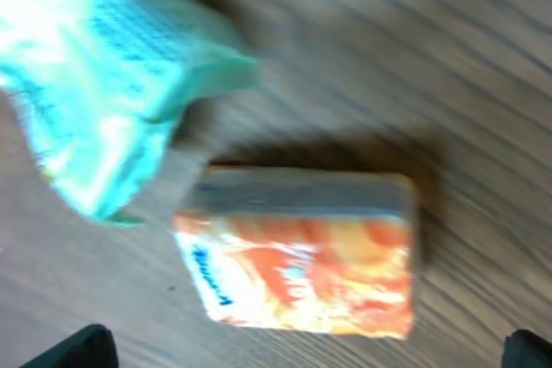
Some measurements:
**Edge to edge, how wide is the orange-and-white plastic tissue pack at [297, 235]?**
7.3 cm

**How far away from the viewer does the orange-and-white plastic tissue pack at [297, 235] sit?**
13.6 cm

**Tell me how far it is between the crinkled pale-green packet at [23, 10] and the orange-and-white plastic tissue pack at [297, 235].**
9.4 cm

